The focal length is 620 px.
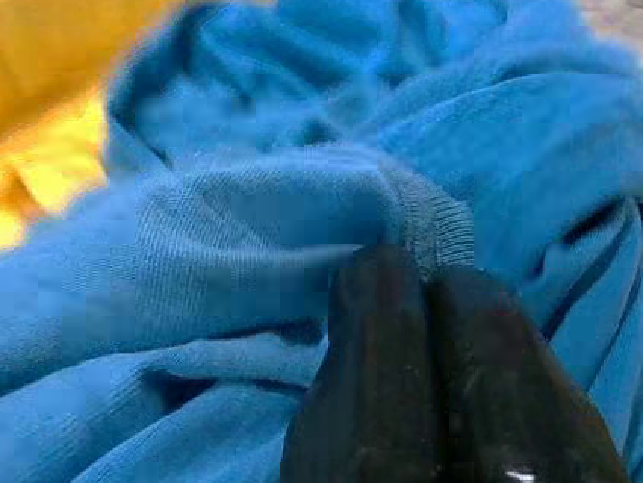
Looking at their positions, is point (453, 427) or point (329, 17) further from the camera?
point (329, 17)

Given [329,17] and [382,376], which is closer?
[382,376]

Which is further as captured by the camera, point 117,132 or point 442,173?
point 117,132

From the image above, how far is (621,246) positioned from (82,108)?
235 mm

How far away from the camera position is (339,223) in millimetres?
107

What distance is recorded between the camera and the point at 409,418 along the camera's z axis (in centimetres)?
6.1

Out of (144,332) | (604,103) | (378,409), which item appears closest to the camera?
(378,409)

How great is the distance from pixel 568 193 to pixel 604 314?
0.025 m

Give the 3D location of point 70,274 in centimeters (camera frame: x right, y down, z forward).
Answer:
(-4.1, 0.5, 10.4)

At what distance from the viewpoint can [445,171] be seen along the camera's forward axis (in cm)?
12.3

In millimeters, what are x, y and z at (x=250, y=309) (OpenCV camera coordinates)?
(-12, 11, 105)

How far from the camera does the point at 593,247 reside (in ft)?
0.374

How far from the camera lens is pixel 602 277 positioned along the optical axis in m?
0.113

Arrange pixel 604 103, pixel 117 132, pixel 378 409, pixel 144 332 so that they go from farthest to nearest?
pixel 117 132 → pixel 604 103 → pixel 144 332 → pixel 378 409

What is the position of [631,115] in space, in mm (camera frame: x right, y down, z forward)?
(70, -28, 133)

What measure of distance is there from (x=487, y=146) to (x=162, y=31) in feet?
0.369

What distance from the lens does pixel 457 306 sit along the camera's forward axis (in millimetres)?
76

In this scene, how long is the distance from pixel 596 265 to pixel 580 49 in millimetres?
69

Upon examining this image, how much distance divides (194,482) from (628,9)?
4.370 feet

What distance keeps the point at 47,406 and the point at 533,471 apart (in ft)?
0.244

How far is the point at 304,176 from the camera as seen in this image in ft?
0.348

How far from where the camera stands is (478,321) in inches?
2.83

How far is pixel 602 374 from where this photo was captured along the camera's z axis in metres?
0.106
